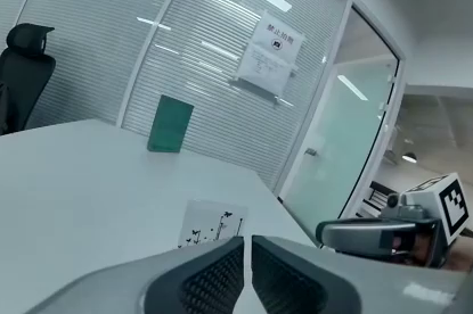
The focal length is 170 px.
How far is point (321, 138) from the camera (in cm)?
221.6
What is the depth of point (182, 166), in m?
0.69
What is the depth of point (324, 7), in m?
1.04
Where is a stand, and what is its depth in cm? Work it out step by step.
Location: (212, 226)
Edge pixels: (182, 223), (242, 223)
Span in the image = 242 - 182 = 60 px
Physical span ≈ 8.6 cm
Distance from the camera = focal length * physical span / span in the image = 170 * 8.6 / 60 = 24.4 cm
